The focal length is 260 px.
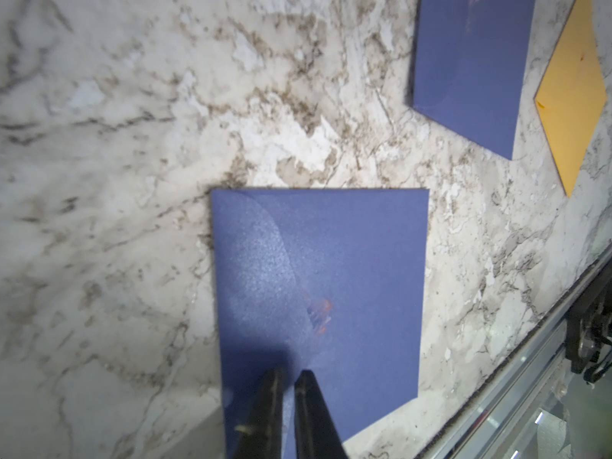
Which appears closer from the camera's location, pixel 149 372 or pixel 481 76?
pixel 149 372

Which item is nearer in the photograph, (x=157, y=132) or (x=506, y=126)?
(x=157, y=132)

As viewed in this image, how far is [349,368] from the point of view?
0.115 m

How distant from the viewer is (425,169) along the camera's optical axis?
0.445ft

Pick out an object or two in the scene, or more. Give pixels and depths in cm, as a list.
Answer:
- blue envelope (351, 278): 11.1 cm

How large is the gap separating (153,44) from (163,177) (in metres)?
0.033

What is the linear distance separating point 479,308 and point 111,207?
0.212 meters

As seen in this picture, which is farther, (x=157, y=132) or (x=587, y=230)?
(x=587, y=230)

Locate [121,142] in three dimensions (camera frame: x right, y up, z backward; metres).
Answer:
(-0.049, 0.021, -0.064)

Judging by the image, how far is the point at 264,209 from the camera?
86mm

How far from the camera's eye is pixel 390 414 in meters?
0.138

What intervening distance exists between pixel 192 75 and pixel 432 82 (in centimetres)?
10.8

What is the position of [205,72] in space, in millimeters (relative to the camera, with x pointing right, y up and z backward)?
(-30, 43, -74)

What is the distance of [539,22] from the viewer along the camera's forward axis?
0.621 ft

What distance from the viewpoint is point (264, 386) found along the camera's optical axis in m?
0.080

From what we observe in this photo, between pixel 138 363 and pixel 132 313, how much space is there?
1.4 centimetres

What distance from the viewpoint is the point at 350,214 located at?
10.8 centimetres

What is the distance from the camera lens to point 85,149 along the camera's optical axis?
6.0cm
